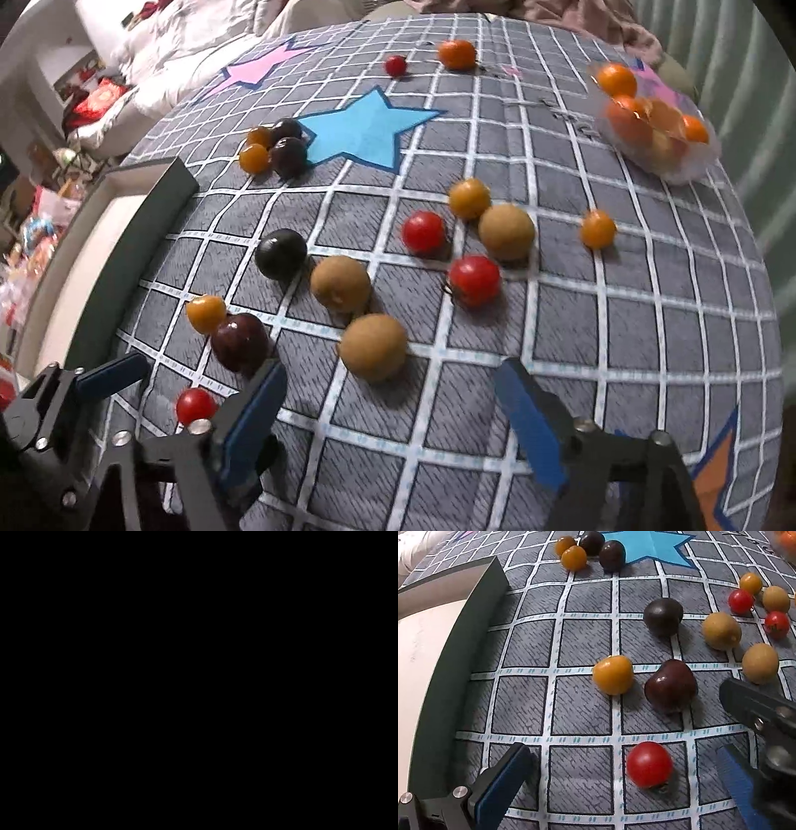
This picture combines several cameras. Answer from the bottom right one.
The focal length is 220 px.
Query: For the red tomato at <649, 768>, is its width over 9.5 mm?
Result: Yes.
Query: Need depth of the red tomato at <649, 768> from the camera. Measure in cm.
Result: Maybe 9.3 cm.
